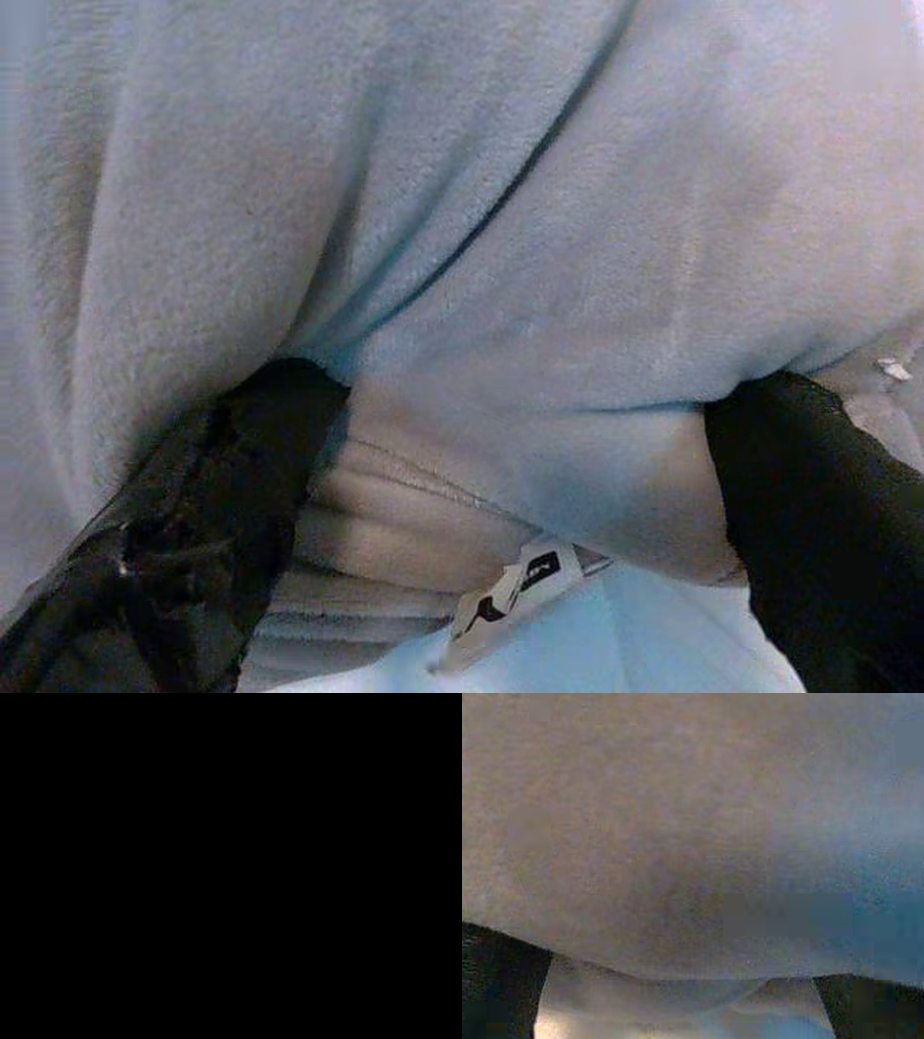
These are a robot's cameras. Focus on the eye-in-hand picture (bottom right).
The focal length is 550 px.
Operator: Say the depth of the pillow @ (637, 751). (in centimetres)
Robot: 6.0
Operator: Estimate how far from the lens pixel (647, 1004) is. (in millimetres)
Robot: 92
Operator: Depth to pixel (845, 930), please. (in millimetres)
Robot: 64
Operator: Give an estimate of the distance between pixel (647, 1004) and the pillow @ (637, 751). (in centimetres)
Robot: 4.8
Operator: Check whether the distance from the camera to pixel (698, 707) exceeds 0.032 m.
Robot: Yes.
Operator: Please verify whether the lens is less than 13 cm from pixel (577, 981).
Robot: Yes.
